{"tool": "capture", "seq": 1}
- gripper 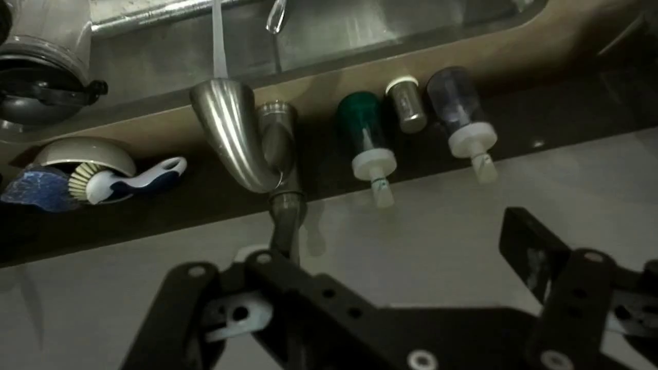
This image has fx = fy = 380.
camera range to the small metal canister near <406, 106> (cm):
51.4
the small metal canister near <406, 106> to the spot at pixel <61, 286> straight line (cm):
59.1
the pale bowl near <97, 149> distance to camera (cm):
52.4
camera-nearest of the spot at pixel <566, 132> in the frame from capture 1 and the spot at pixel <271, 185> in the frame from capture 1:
spot at pixel <271, 185> in the frame from capture 1
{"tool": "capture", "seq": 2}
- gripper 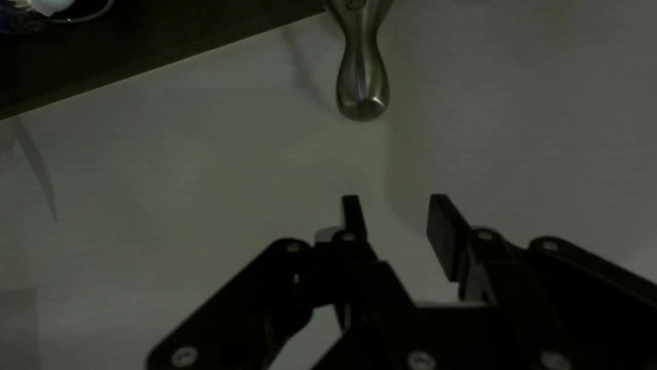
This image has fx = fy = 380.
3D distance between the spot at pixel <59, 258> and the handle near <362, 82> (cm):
43.2
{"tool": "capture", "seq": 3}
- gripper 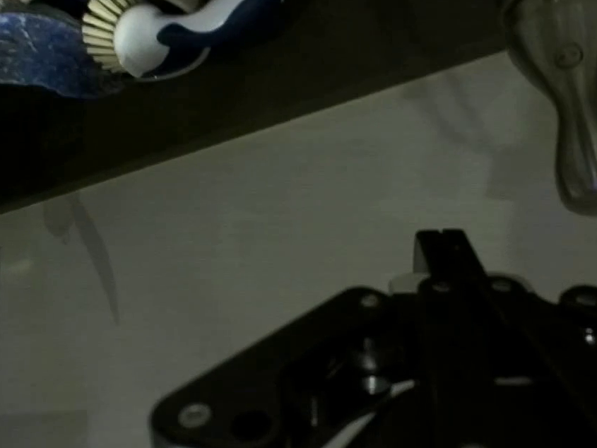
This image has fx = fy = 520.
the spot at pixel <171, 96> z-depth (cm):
46.9
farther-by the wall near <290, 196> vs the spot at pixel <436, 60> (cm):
5.5
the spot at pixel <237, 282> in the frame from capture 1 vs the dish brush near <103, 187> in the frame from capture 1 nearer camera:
spot at pixel <237, 282> in the frame from capture 1
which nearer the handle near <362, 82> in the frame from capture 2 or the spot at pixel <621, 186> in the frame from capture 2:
handle near <362, 82> in the frame from capture 2
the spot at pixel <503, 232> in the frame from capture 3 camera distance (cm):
32.5
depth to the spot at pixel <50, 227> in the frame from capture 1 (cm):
61.6
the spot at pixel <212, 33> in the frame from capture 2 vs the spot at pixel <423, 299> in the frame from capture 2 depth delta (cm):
6.6
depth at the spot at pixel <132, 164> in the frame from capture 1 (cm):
56.6
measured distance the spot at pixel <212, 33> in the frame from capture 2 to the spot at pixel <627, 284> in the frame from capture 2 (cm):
37.8
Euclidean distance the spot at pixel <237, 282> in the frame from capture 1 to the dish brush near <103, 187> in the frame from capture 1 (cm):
52.4
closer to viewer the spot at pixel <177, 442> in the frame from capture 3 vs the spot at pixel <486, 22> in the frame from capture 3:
spot at pixel <177, 442> in the frame from capture 3
